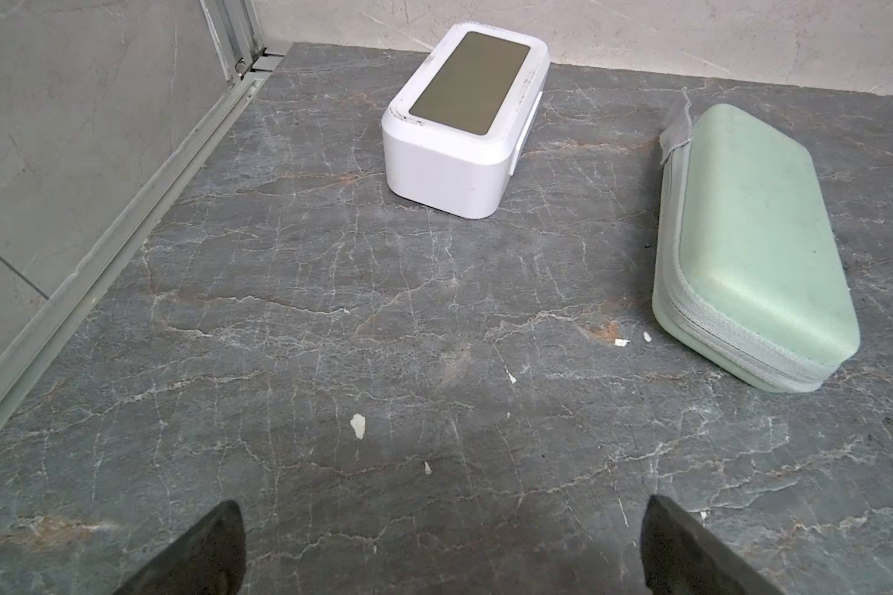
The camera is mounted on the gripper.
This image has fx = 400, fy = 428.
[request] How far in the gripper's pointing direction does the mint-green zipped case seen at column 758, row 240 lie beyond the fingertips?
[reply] Close to 0.103 meters.
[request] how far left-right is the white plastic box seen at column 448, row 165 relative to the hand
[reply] My estimate is 0.005 meters right.
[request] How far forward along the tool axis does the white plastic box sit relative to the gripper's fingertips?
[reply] About 0.167 meters along the axis.
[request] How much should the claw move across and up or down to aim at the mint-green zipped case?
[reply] Approximately 0.138 meters right and 0.033 meters up.
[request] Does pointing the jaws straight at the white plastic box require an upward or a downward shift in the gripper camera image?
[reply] Camera frame says up.
